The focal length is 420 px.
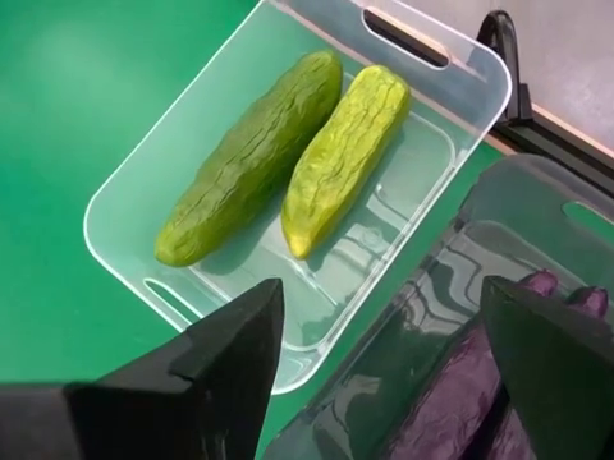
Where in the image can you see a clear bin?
(441, 77)

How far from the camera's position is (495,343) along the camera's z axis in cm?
9.3

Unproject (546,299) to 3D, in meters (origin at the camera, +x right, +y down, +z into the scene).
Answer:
(0.051, 0.015, 0.084)

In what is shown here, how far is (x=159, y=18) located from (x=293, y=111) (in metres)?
0.173

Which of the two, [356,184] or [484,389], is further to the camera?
[356,184]

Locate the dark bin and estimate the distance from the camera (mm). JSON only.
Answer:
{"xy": [594, 276], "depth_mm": 218}

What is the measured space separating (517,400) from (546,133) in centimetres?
20.8

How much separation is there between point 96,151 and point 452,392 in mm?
292

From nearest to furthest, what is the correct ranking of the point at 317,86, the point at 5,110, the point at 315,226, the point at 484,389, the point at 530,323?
the point at 530,323
the point at 484,389
the point at 315,226
the point at 317,86
the point at 5,110

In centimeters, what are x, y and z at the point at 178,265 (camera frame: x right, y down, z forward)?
(-7.4, 2.0, 24.7)

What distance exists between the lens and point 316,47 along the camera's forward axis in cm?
28.4

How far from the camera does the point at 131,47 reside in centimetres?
33.6

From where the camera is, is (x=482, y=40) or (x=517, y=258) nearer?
(x=517, y=258)

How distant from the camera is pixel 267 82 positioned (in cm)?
26.7

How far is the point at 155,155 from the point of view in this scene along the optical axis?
226 mm

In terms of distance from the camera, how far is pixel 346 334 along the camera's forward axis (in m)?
0.257

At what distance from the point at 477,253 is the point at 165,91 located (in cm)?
25.4

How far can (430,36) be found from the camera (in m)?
0.210

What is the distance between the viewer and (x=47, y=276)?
30.1 cm
